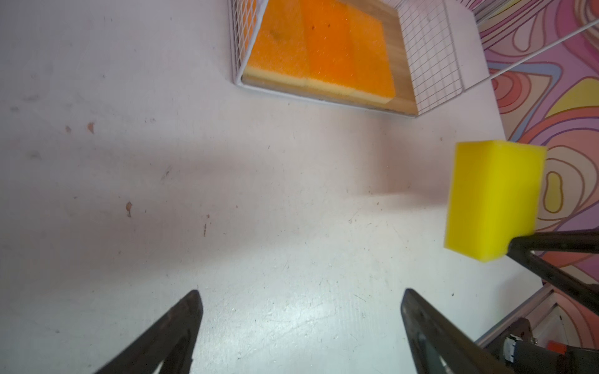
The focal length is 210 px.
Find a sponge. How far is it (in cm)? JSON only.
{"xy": [498, 168], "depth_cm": 15.2}
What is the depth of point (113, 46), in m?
0.175
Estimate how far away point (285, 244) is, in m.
0.215
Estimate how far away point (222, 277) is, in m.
0.183
